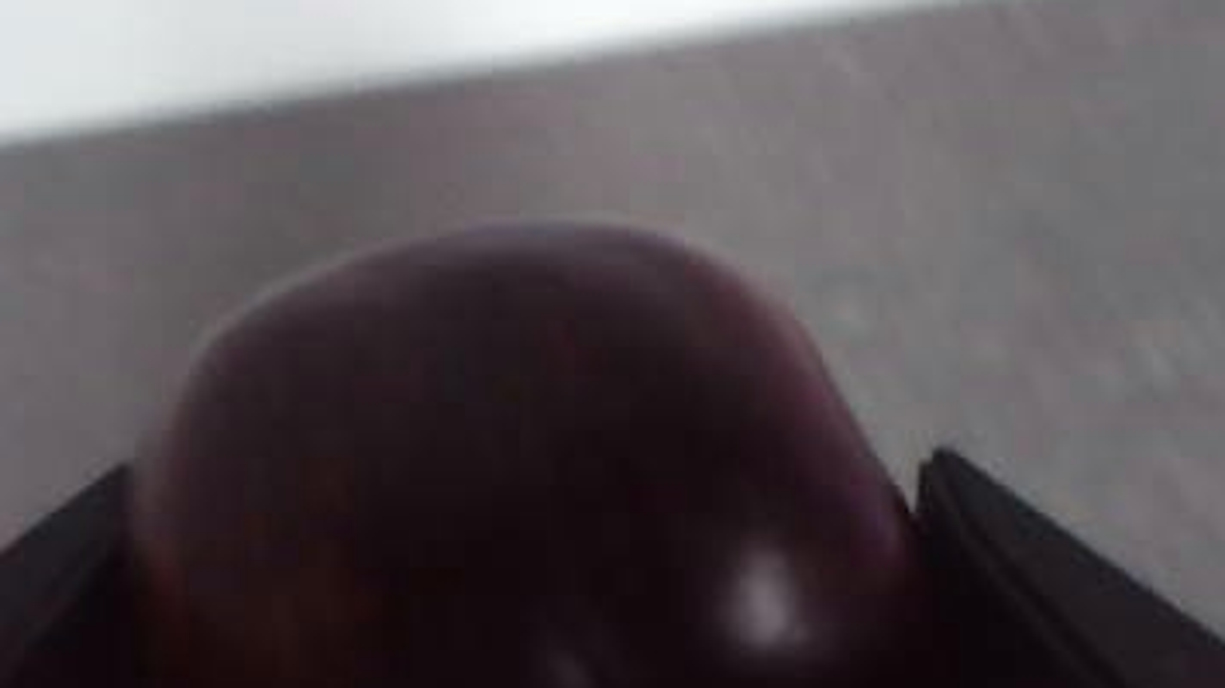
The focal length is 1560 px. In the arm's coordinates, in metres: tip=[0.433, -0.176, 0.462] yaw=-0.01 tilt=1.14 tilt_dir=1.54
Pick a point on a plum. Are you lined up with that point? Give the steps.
Plum: pixel (538, 593)
Where the gripper would land if lowered vertically: (557, 505)
Error right in the picture ≈ -0.003 m
Error up in the picture ≈ -0.022 m
Picture right, in the arm's axes = (cos(yaw), sin(yaw)) = (cos(-0.01), sin(-0.01)) = (1.000, -0.010)
Picture up, in the arm's axes = (-sin(yaw), cos(yaw)) = (0.010, 1.000)
Move = error right · picture right + error up · picture up = -0.003 · (1.000, -0.010) + (-0.022) · (0.010, 1.000) = (-0.003, -0.022) m
Goal = tip + move = (0.433, -0.176) + (-0.003, -0.022) = (0.430, -0.198) m
Length of the move = √((-0.003)² + (-0.022)²) = 0.022 m
Lined up (within 0.02 m)? 0.022 ≥ 0.02, so no
